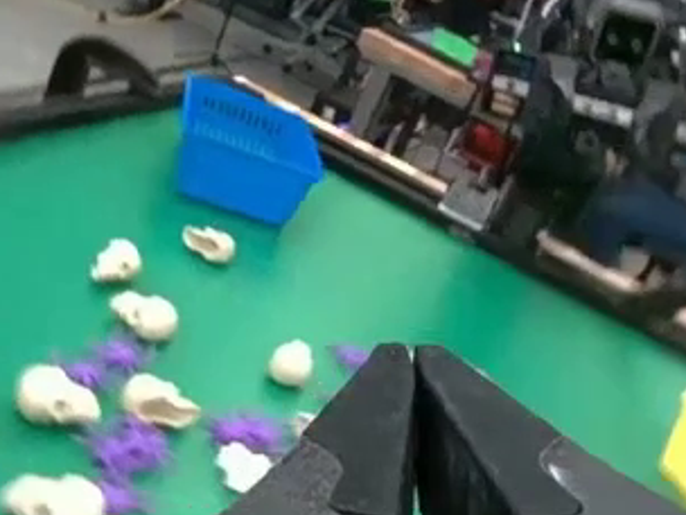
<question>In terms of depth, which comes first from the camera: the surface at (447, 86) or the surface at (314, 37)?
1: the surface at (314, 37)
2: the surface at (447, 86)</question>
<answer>2</answer>
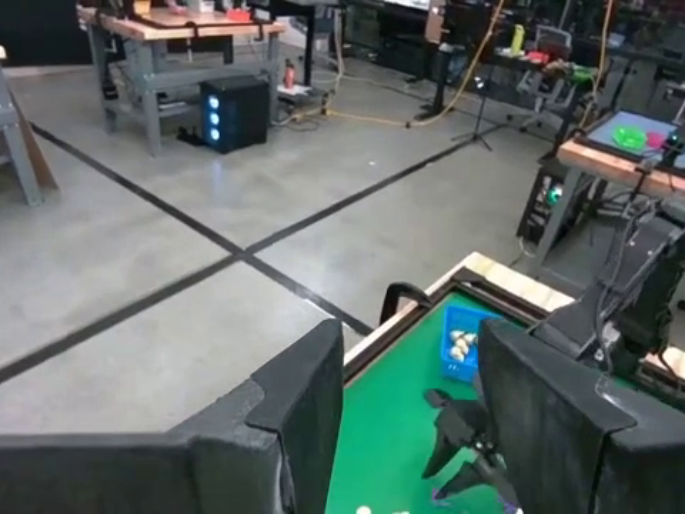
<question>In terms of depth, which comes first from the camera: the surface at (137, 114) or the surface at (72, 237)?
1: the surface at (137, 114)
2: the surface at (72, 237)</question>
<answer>2</answer>
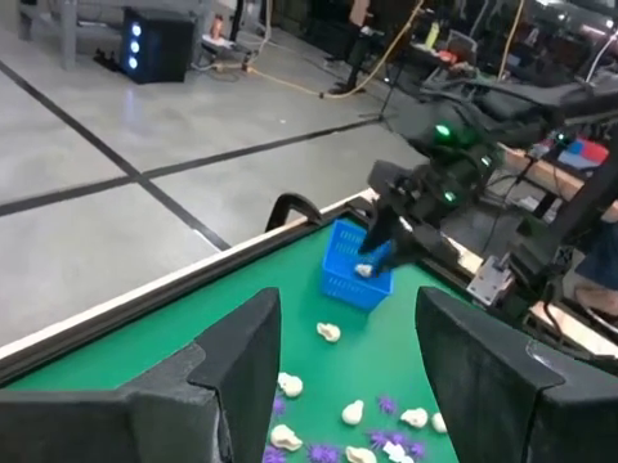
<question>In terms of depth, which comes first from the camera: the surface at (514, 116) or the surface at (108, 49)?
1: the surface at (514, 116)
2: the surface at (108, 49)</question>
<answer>1</answer>
